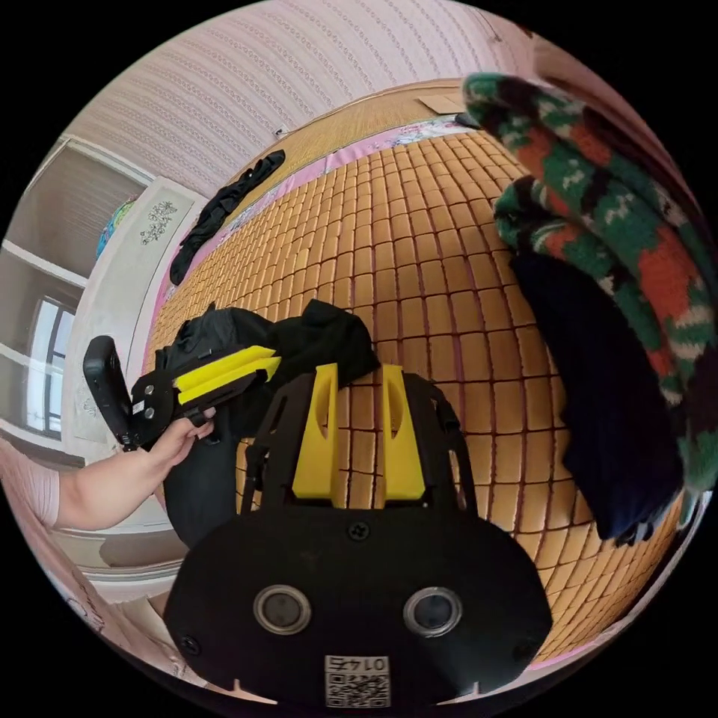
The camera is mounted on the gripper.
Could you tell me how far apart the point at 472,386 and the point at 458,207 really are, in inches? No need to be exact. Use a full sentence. The estimated distance from the point at 458,207 to the point at 472,386 is 9 in.
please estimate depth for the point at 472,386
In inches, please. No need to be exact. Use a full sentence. The distance from the camera to the point at 472,386 is 6 in.
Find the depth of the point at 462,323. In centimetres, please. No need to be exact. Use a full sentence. The depth of the point at 462,323 is 18 cm.
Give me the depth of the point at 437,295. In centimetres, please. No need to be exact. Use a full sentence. The point at 437,295 appears at a camera distance of 19 cm.
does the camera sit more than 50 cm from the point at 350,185 No.
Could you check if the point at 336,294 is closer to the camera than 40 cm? Yes.
